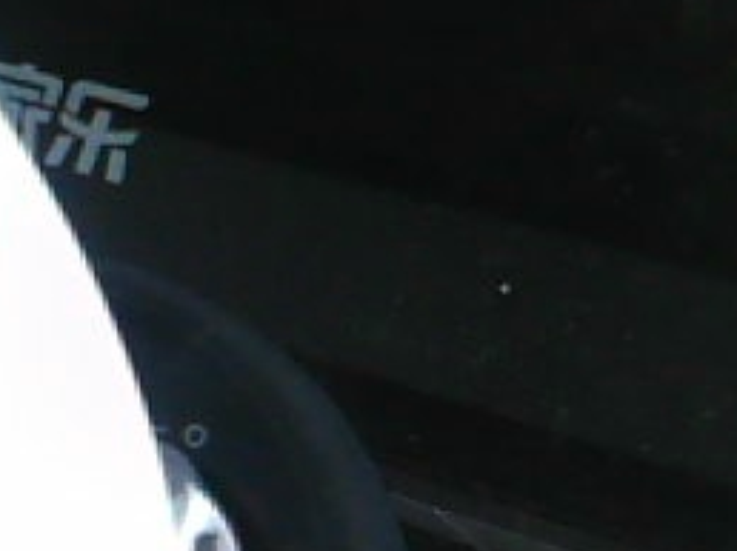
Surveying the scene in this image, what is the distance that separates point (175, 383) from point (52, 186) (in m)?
0.041

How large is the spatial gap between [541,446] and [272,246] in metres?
0.048

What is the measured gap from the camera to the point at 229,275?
209 millimetres

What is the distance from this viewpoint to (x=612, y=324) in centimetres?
20.3

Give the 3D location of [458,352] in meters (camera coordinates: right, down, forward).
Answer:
(0.013, 0.011, 0.204)

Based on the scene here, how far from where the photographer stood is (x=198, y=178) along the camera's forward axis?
0.214 metres

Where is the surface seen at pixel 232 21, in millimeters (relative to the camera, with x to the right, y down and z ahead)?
(-21, -40, 220)

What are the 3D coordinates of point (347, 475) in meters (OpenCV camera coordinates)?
(-0.003, 0.028, 0.196)

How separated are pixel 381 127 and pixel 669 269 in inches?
1.79

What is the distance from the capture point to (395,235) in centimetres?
20.9

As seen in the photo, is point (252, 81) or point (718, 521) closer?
point (718, 521)

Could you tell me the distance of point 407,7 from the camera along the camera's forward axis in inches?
8.54

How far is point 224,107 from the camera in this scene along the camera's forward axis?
0.216 m

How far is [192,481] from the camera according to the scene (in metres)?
0.187

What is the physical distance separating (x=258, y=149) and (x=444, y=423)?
50 mm

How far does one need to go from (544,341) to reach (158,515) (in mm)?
99

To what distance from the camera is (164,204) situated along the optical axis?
0.700 feet

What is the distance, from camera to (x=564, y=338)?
203mm

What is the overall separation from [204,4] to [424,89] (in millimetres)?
38
